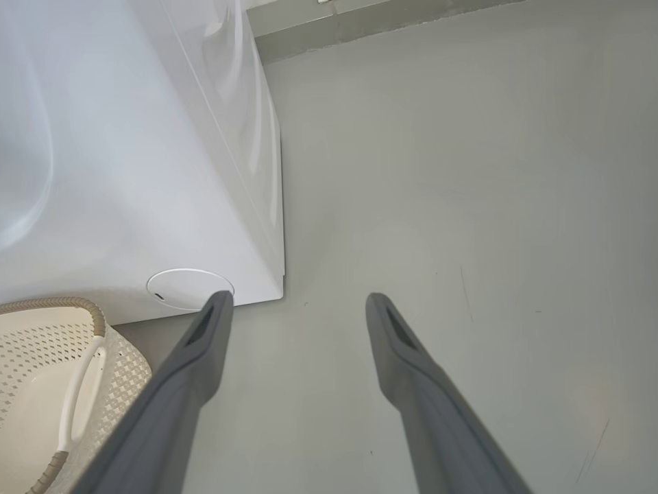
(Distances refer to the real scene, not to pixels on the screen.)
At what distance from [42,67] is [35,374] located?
1.501 ft

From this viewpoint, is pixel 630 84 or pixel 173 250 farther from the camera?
pixel 630 84

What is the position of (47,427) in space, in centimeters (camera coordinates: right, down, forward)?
(-36.7, 23.9, 38.4)

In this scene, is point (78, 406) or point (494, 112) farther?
point (494, 112)

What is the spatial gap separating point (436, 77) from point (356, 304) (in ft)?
1.698

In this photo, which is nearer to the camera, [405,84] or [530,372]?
[530,372]

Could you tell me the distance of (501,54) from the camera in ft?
2.267

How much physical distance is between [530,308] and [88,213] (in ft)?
1.494

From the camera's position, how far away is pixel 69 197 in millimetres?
253

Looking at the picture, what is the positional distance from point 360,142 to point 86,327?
1.668ft

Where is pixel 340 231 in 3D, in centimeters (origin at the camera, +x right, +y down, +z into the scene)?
(1.6, -2.2, 49.2)

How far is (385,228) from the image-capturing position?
48.3 cm

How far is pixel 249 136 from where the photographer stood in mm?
378

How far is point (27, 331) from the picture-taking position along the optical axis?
374 mm

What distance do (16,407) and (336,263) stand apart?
0.491 meters

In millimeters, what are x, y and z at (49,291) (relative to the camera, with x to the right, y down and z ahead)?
(-330, 54, 352)

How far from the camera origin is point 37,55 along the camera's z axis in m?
0.172

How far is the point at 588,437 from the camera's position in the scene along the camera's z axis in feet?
1.006

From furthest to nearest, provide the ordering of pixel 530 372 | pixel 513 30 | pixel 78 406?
pixel 513 30, pixel 530 372, pixel 78 406

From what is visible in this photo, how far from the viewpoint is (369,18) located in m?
0.780

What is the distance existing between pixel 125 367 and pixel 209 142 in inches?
10.52

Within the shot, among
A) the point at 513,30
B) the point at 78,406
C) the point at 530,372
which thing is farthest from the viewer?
the point at 513,30

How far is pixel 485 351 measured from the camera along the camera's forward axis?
364 mm
